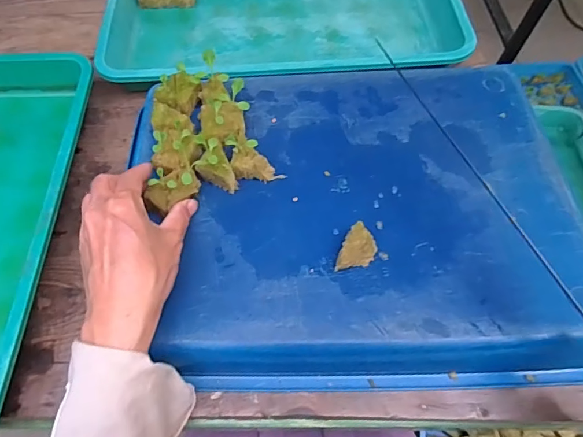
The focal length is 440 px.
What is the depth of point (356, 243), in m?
0.326
